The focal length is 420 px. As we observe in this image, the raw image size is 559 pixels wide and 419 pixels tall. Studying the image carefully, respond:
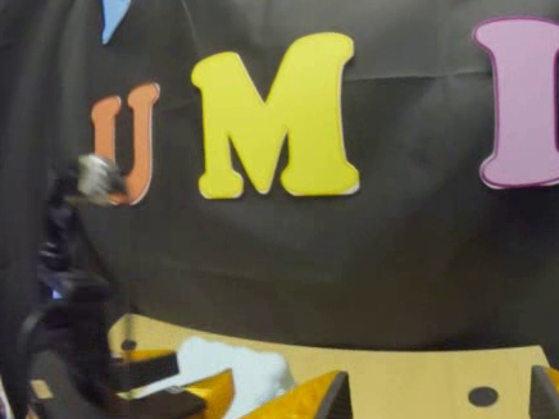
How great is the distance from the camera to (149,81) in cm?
90.9

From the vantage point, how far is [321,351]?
85.3 centimetres

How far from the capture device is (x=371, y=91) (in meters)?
0.703

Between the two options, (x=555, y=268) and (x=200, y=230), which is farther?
(x=200, y=230)

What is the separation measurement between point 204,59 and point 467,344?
851mm

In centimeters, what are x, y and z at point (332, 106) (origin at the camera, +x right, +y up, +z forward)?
(8.7, 20.9, 73.8)

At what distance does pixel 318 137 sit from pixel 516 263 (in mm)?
446

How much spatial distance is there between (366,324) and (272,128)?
0.475 metres

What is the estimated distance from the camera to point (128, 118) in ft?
3.127

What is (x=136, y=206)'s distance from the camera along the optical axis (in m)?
0.988

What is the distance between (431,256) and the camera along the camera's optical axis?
0.720 meters

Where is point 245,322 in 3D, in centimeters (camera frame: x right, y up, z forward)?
(-8.9, -28.3, 93.4)

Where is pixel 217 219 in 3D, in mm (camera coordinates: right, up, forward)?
(-133, -21, 889)

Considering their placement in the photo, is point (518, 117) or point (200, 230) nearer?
point (518, 117)

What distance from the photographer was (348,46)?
705 mm

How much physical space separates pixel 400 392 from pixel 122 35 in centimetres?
109.7

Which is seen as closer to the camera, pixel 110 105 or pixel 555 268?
pixel 555 268

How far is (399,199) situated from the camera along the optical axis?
71.3 centimetres

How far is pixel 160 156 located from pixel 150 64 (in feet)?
0.799

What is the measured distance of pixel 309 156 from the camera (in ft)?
2.534

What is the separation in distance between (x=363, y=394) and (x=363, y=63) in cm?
67.1
